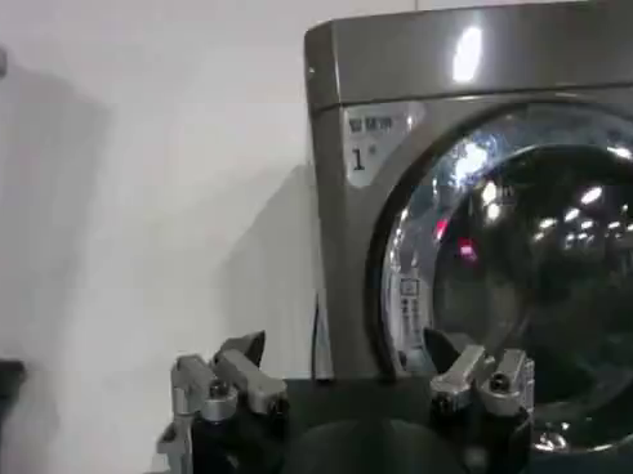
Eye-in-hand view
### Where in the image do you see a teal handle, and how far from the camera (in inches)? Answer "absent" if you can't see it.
absent

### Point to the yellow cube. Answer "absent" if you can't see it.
absent

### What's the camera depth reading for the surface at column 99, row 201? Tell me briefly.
56.4 inches, roughly.

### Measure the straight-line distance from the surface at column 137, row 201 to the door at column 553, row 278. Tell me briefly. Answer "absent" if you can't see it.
My estimate is 49.4 inches.

